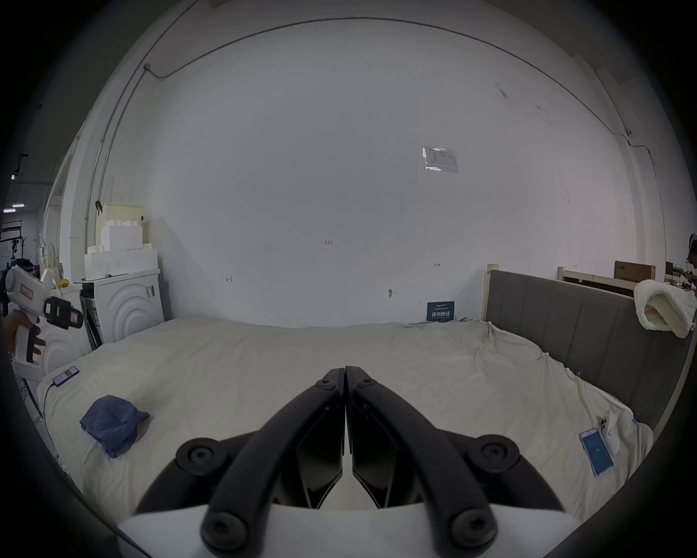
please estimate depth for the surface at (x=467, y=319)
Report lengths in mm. Looks like 1045 mm.
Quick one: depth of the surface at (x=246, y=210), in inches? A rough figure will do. 43 in, roughly.
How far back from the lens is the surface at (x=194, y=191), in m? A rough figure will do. It's 1.09 m away.
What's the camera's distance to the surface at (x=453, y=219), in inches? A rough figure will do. Somewhere near 42 in.
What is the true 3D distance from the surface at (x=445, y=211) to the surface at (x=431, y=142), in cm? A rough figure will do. About 45 cm.
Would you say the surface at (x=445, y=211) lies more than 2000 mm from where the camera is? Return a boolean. false
